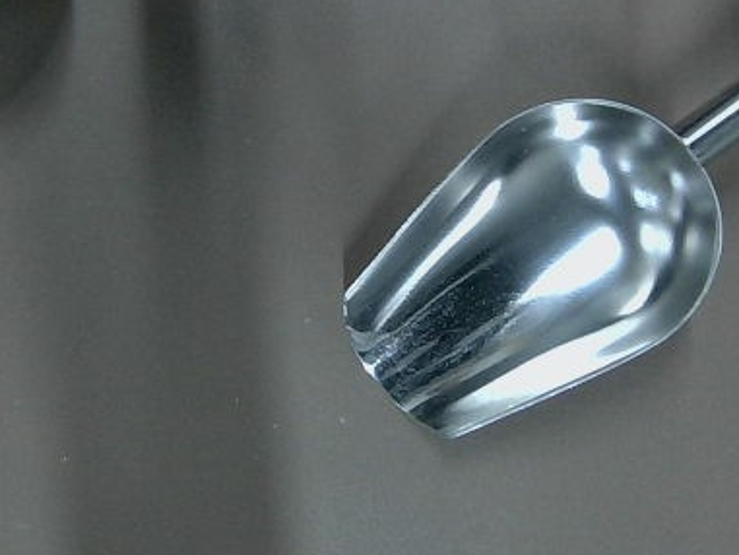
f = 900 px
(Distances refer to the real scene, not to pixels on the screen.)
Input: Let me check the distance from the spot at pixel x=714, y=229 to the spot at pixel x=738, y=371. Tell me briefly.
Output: Looks like 77 millimeters.
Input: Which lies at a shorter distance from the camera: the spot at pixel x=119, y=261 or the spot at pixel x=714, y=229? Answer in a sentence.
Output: Pretty sure it's the spot at pixel x=714, y=229.
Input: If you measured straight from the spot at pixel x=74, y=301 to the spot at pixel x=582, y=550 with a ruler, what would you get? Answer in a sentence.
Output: The distance is about 229 millimeters.
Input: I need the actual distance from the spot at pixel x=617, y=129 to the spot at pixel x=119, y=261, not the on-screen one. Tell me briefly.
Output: 203 millimeters
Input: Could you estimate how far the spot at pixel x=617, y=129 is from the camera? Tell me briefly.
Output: 324 millimeters from the camera.
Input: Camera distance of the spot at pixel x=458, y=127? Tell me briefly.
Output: 363 millimeters, roughly.
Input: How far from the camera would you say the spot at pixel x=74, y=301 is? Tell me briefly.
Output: 368 millimeters, roughly.
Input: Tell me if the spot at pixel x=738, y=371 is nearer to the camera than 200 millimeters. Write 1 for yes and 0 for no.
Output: 0
